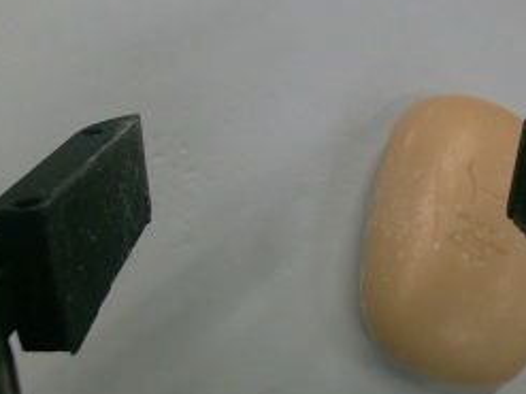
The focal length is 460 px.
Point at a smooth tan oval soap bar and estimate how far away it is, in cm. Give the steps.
Location: (458, 277)
Edge pixels: (457, 96), (457, 382)
Apparent size = 382 - 96 = 286 px
Physical size ≈ 8.7 cm
Distance = focal length * physical size / apparent size = 460 * 8.7 / 286 = 14.0 cm
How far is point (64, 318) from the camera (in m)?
0.070
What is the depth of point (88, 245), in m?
0.077
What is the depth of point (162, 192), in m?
0.156
